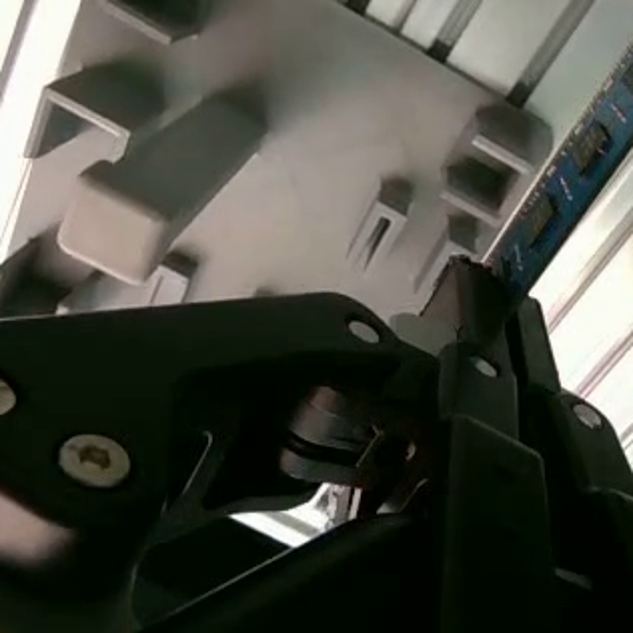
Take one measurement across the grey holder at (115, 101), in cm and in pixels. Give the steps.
Actual size ≈ 4.8 cm
Edges: (40, 109), (160, 112)
Apparent size = √((160 - 40)² + (112 - 109)²) = 120 px
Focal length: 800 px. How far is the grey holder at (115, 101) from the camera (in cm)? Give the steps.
Distance from the camera = focal length × actual size / apparent size = 800 × 4.8 / 120 = 32.0 cm
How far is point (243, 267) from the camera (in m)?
0.393
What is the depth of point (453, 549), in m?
0.080
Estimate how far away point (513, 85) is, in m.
0.350
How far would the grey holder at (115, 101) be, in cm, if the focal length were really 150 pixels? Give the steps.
Distance from the camera = focal length × actual size / apparent size = 150 × 4.8 / 120 = 6.0 cm
